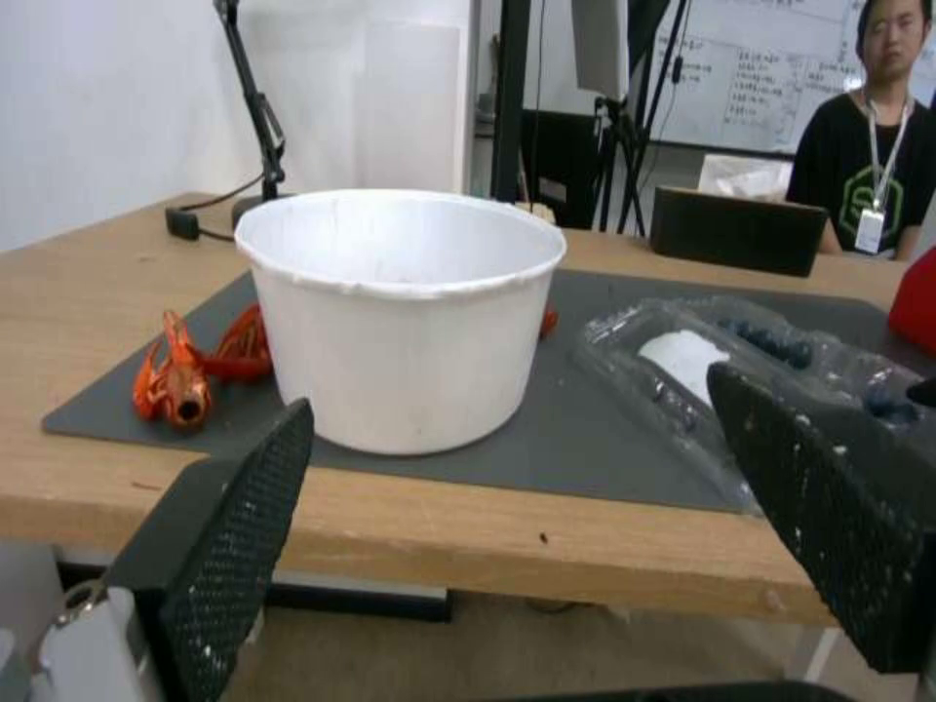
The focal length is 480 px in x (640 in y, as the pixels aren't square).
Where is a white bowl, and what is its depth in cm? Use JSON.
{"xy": [401, 295], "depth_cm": 23.8}
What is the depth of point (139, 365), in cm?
36.7
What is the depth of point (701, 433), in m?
0.314
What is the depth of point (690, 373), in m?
0.346
